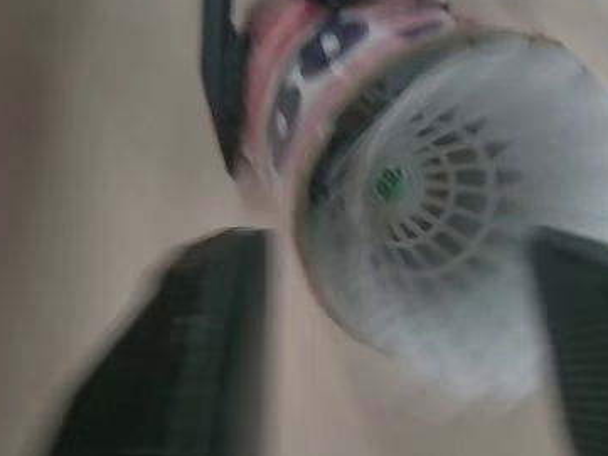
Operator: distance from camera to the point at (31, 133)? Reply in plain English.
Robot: About 0.225 m from the camera.
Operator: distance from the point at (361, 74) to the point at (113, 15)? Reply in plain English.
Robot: Best guess: 0.175 m.
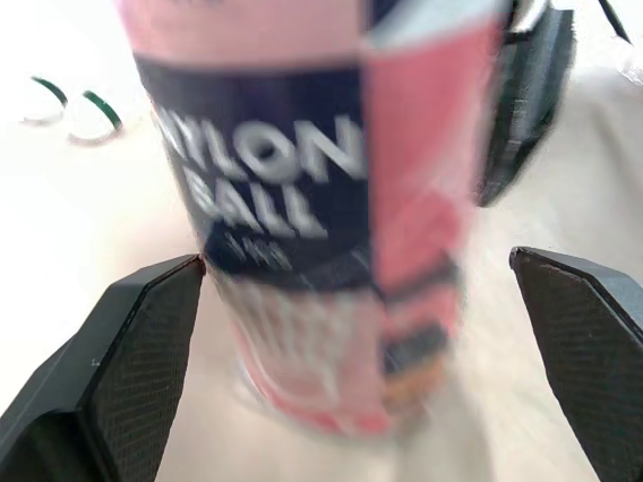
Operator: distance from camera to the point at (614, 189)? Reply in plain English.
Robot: About 0.162 m from the camera.
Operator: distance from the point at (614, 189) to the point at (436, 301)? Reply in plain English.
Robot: Best guess: 0.116 m.
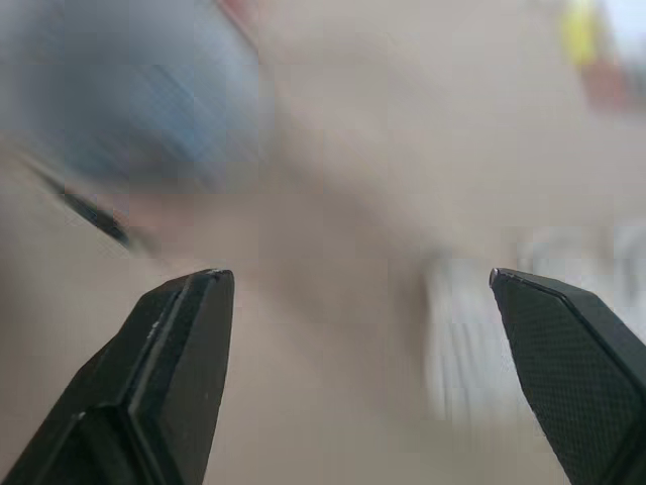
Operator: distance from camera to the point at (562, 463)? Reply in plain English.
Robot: About 0.072 m from the camera.
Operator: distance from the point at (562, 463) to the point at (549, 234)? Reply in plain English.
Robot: Best guess: 0.203 m.
